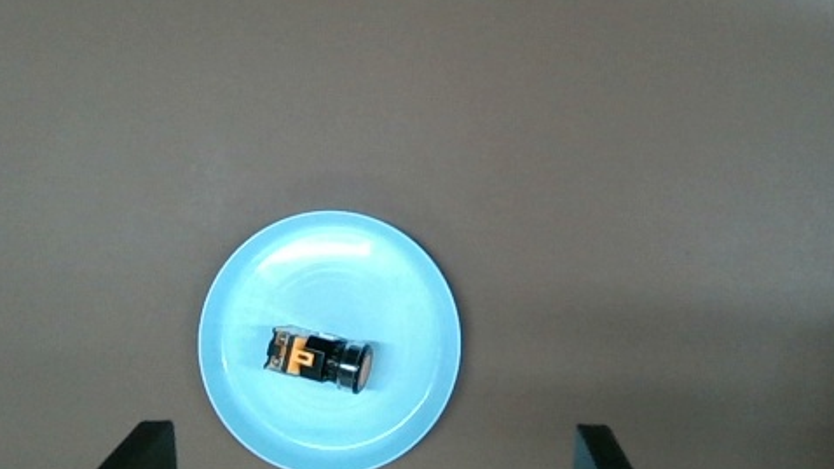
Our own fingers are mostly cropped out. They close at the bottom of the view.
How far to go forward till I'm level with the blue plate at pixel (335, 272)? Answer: 32.8 cm
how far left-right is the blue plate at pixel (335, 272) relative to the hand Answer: left by 5.0 cm
